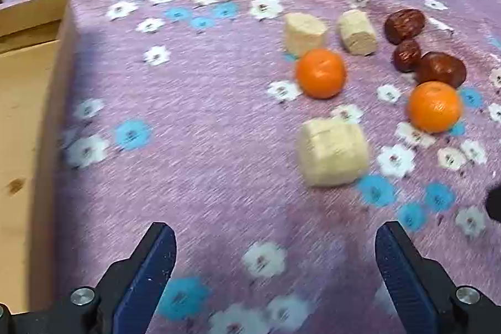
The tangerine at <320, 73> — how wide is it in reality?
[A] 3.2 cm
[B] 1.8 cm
A

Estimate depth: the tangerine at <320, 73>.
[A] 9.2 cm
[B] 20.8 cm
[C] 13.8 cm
B

